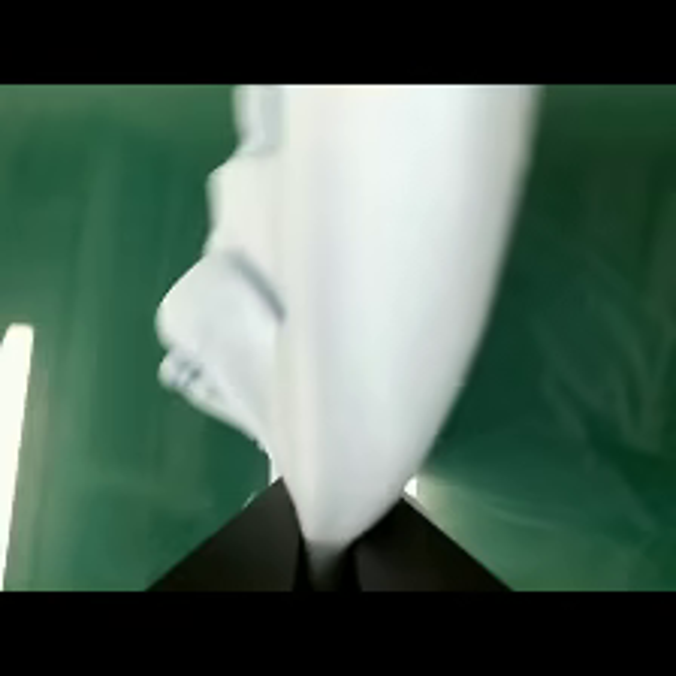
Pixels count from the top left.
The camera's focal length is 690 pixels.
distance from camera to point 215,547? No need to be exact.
115 mm.

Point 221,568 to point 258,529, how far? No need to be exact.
15 mm.

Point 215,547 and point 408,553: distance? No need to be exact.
32 mm.

